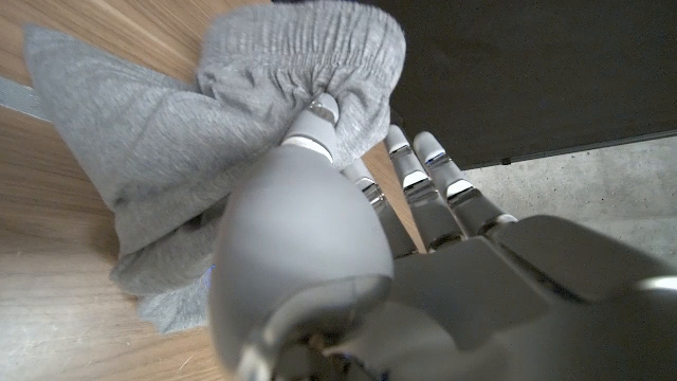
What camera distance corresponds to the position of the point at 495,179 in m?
0.901

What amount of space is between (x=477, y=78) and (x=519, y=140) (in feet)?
1.103

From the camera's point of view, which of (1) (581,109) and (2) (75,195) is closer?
(2) (75,195)

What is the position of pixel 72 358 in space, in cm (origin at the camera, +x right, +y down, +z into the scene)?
(-18.6, 10.0, 16.3)

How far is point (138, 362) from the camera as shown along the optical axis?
192mm

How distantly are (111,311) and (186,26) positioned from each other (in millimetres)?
253

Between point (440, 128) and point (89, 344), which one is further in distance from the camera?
point (440, 128)

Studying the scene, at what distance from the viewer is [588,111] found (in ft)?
1.712

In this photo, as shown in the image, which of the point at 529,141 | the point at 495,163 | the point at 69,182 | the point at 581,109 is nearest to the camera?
the point at 69,182

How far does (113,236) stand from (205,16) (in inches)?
9.18

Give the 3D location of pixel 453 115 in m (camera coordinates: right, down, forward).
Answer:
(0.273, -0.190, 0.563)

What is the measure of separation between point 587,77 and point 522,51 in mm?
161

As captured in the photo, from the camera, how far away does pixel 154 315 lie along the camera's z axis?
0.642 feet

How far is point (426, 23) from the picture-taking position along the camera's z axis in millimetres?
347

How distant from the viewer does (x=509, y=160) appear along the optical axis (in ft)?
2.601

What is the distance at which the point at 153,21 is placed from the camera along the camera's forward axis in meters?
0.217

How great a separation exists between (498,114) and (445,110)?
0.420 feet

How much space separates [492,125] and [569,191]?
0.439 meters

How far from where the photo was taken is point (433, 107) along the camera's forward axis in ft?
1.753

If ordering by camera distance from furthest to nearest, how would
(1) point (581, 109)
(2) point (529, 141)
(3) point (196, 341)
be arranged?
1. (2) point (529, 141)
2. (1) point (581, 109)
3. (3) point (196, 341)

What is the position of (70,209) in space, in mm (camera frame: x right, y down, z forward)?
(-192, 5, 167)

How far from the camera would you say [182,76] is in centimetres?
23.2
